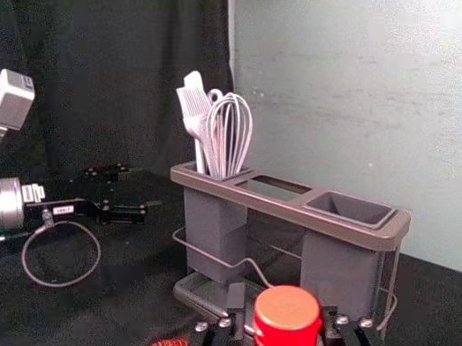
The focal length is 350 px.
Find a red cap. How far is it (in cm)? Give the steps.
Pixel: (287, 325)
Opposite edges: (253, 325), (321, 325)
Apparent size = 321 − 253 = 68 px
Physical size ≈ 2.8 cm
Distance = focal length × physical size ÷ apparent size = 350 × 2.8 ÷ 68 = 14.4 cm
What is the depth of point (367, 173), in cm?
83.2
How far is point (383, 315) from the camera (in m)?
0.405
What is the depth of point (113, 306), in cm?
39.5
